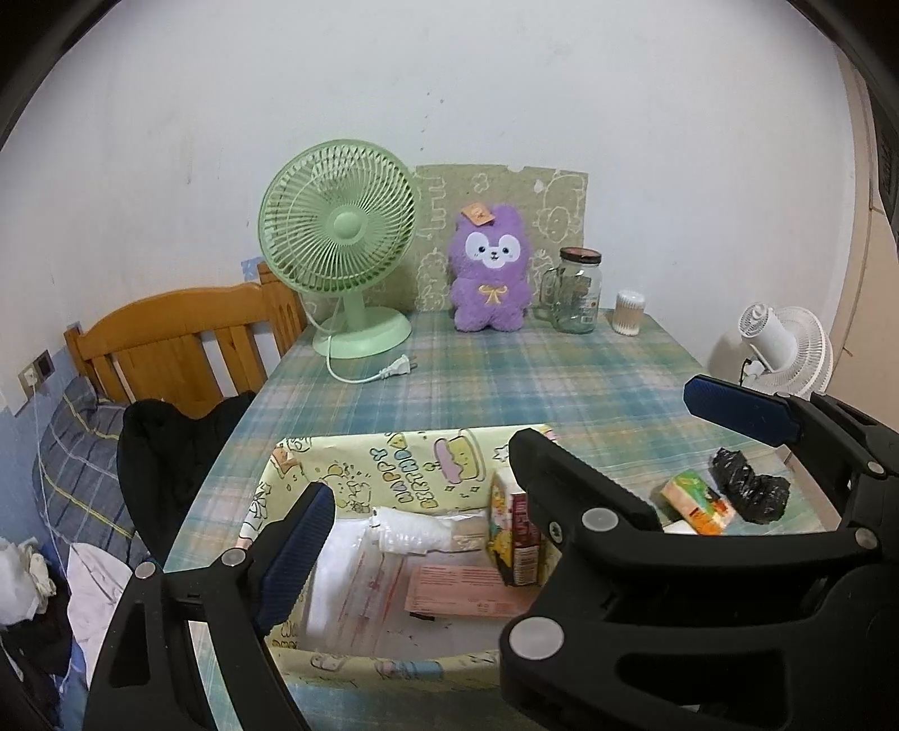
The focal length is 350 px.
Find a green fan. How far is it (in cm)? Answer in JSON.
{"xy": [338, 209], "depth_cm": 36.7}
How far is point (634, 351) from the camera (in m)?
0.521
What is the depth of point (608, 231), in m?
0.581
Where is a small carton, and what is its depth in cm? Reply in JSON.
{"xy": [513, 546], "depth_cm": 19.9}
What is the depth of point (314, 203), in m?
0.355
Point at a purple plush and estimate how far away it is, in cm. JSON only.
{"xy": [488, 257], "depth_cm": 53.1}
